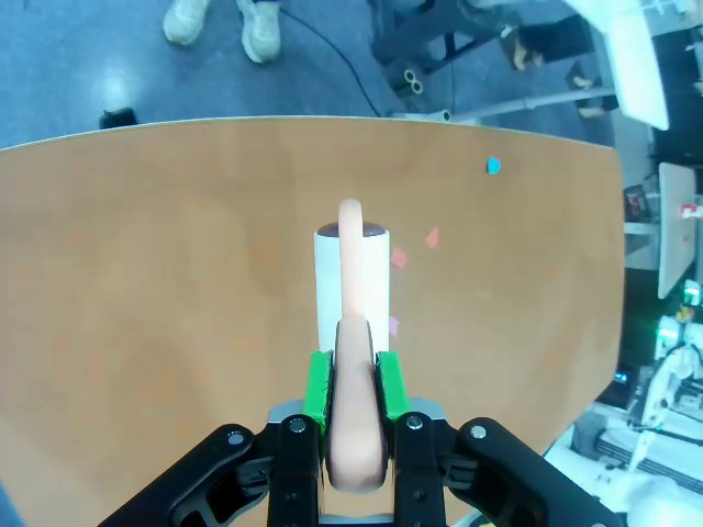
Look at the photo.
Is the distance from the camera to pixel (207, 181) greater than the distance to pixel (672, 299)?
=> no
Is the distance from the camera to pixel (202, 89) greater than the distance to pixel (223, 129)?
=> yes
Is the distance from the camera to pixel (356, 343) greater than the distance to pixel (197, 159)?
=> no
